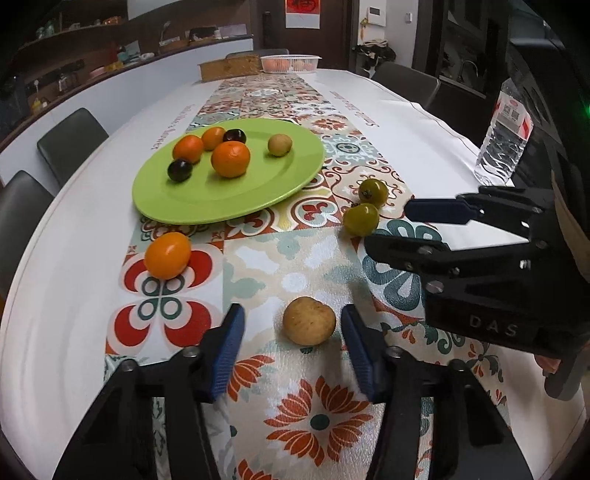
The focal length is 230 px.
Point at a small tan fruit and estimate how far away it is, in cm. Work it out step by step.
Location: (279, 144)
Endpoints: (267, 145), (292, 145)
Span in pixels = 292 − 267 = 25 px
True span ≈ 2.7 cm
Distance = focal length × true span / span in pixels = 230 × 2.7 / 25 = 24.8 cm
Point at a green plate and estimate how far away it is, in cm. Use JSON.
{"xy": [207, 197], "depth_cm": 20.2}
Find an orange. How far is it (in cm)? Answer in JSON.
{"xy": [230, 157], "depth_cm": 19.9}
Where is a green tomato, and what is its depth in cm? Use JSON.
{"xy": [361, 219], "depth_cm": 16.2}
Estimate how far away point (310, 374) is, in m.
0.116
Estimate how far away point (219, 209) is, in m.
0.174
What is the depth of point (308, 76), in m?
0.673
